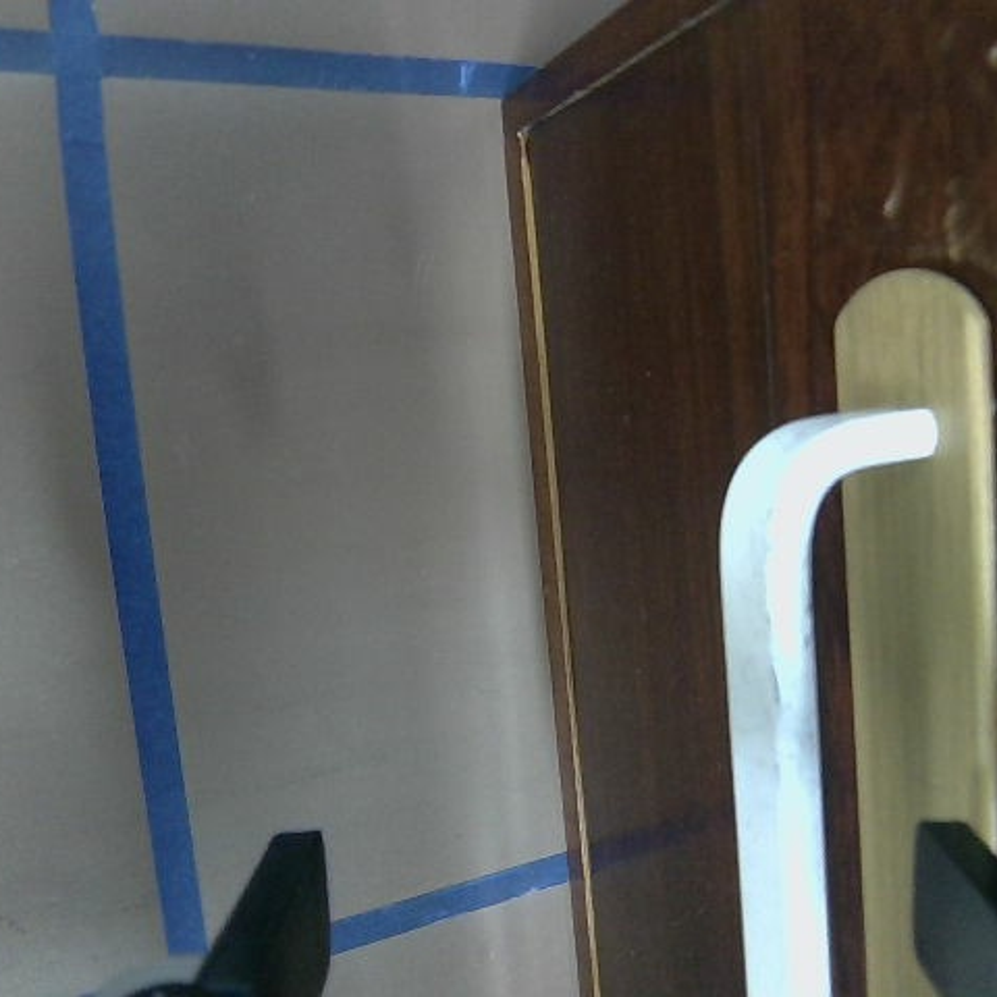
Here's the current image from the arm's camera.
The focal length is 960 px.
Left or right: where is the bent metal handle relative to the jaws?
right
What's the z-distance of the bent metal handle from the camera? Give it in m.
approx. 0.135 metres
To center the gripper's aim on the bent metal handle, which vertical direction in the camera picture?
up
